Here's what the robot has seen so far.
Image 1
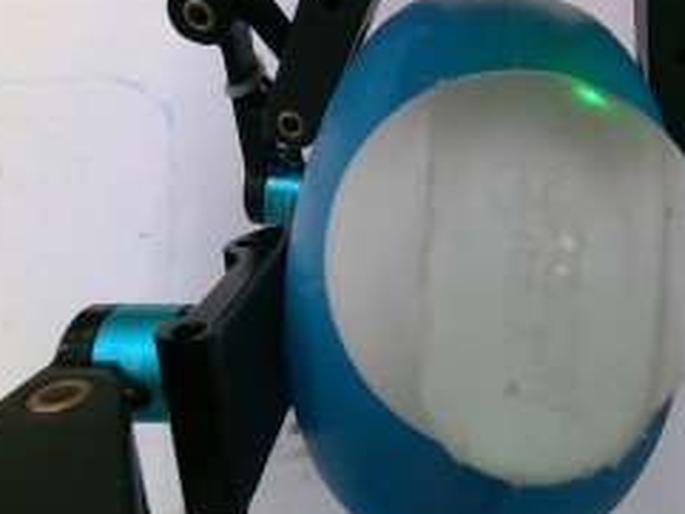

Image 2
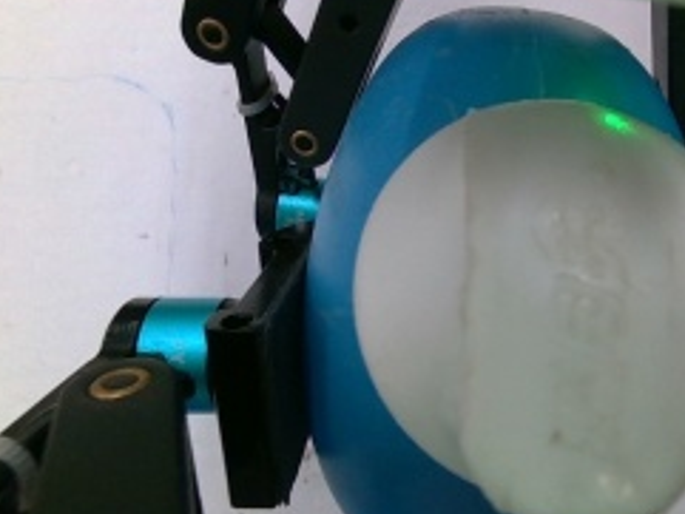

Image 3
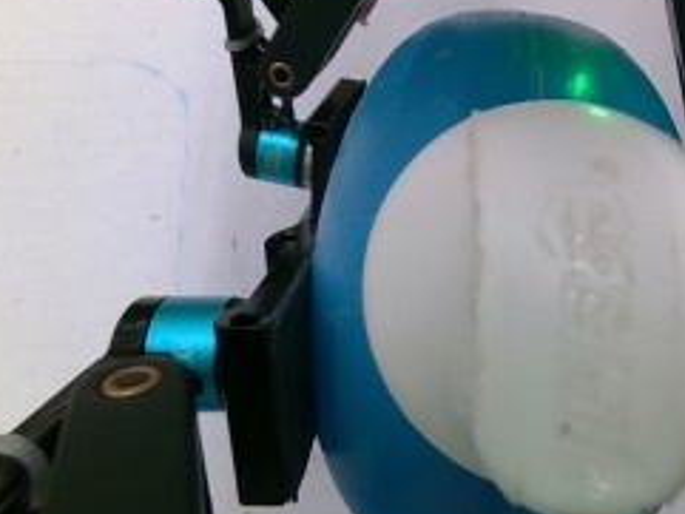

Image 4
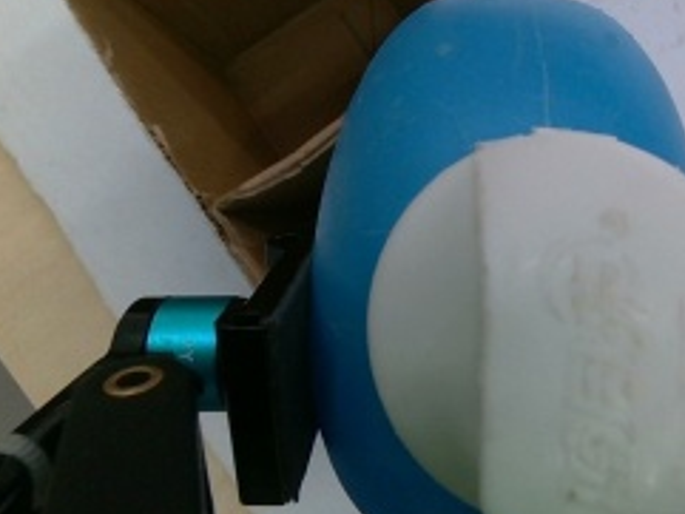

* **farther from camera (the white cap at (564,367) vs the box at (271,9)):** The box.
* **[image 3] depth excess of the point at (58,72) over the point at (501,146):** 26 cm.
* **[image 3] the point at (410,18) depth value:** 30 cm.
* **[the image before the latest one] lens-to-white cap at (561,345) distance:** 5 cm.
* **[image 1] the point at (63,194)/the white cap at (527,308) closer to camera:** The white cap at (527,308).
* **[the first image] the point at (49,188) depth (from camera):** 31 cm.
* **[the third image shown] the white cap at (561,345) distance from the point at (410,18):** 27 cm.
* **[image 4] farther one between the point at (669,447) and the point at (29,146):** The point at (29,146).
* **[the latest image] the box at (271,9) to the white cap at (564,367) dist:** 30 cm.
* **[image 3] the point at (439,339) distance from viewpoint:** 6 cm.
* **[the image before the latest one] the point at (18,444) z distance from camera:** 7 cm.
